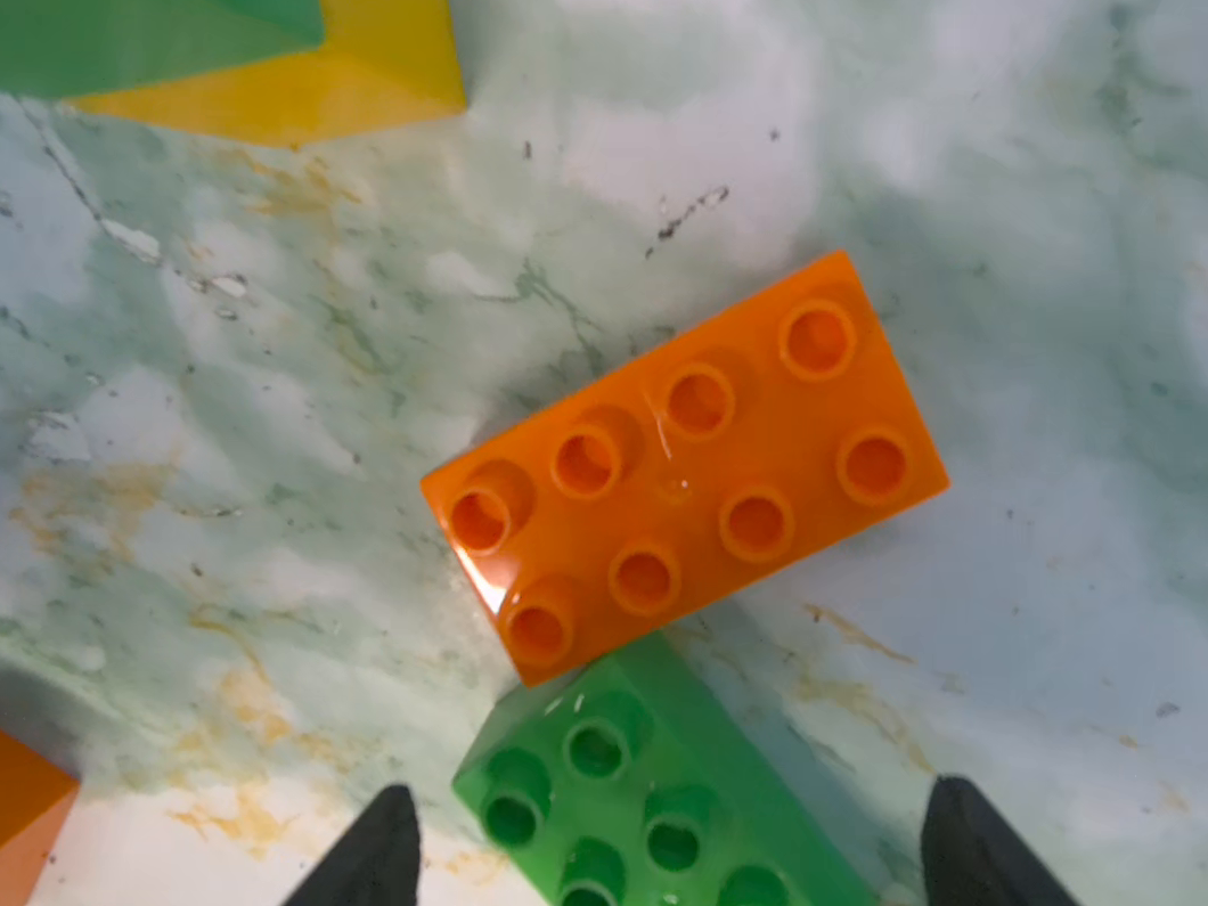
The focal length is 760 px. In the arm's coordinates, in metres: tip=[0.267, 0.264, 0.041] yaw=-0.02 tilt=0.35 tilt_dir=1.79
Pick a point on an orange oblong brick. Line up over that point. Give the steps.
Orange oblong brick: pixel (688, 463)
Going straight down, the gripper lands at: (661, 782)
Gap right in the picture ≈ 0.003 m
Gap up in the picture ≈ 0.041 m
Picture right, in the arm's axes = (cos(yaw), sin(yaw)) = (cos(-0.02), sin(-0.02)) = (1.000, -0.020)
Picture up, in the arm's axes = (-sin(yaw), cos(yaw)) = (0.020, 1.000)
Move = gap right · picture right + gap up · picture up = 0.003 · (1.000, -0.020) + 0.041 · (0.020, 1.000) = (0.004, 0.041) m
New position = tip + move = (0.267, 0.264) + (0.004, 0.041) = (0.271, 0.305) m
Distance to move = √(0.004² + 0.041²) = 0.041 m
Lined up already (within 0.02 m)? 0.041 ≥ 0.02, so no
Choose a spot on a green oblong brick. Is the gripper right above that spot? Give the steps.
Green oblong brick: pixel (676, 897)
Going straight down, the gripper lands at: (661, 782)
Gap right in the picture ≈ 0.002 m
Gap up in the picture ≈ -0.016 m
Picture right, in the arm's axes = (cos(yaw), sin(yaw)) = (cos(-0.02), sin(-0.02)) = (1.000, -0.020)
Picture up, in the arm's axes = (-sin(yaw), cos(yaw)) = (0.020, 1.000)
Move = gap right · picture right + gap up · picture up = 0.002 · (1.000, -0.020) + (-0.016) · (0.020, 1.000) = (0.002, -0.016) m
New position = tip + move = (0.267, 0.264) + (0.002, -0.016) = (0.269, 0.248) m
Distance to move = √(0.002² + (-0.016)²) = 0.016 m
Lined up (within 0.02 m)? 0.016 < 0.02, so yes
